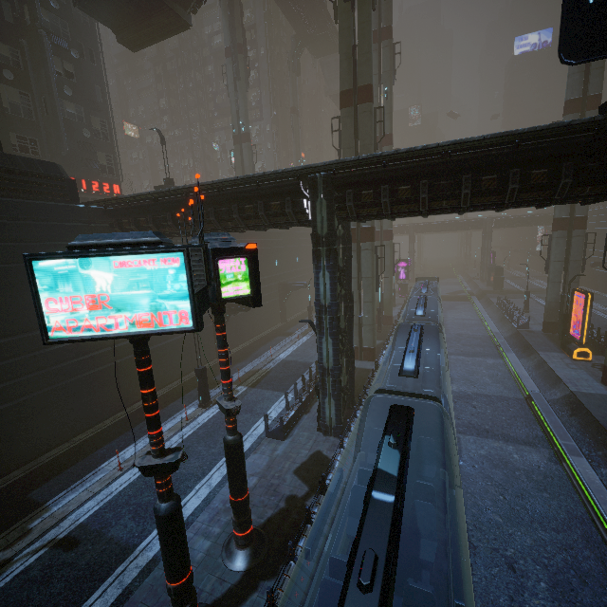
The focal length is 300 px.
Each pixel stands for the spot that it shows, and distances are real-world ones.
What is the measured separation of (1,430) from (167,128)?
65488mm

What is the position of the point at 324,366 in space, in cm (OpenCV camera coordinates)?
(99, 293, 1411)

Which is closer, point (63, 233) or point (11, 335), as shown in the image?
point (11, 335)

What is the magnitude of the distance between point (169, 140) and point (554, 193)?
70.5 m

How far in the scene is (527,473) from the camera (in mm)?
13219

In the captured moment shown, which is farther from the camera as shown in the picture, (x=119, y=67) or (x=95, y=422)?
(x=119, y=67)

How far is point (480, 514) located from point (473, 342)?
2105 centimetres

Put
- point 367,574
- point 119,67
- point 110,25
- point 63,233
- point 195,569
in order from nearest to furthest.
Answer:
point 367,574 → point 195,569 → point 63,233 → point 110,25 → point 119,67

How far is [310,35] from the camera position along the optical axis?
46.5m

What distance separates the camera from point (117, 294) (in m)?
5.14

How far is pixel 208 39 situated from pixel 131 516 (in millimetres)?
69502

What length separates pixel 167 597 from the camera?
8312 millimetres

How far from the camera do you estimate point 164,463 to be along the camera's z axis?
621 centimetres

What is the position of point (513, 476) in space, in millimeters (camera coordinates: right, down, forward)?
(9074, 7476, 13109)

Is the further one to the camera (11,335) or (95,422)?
(95,422)

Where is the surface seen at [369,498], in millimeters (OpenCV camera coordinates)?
(1077, 3186, 4961)

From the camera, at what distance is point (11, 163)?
13.8 m

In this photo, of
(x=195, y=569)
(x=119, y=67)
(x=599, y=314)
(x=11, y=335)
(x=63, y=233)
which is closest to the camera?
(x=195, y=569)

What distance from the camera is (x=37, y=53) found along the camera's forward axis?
73.5ft

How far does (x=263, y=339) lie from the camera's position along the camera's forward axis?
30969mm

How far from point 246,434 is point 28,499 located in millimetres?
8685

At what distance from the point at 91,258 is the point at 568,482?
18.4 m

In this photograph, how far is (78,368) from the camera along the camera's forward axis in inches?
627
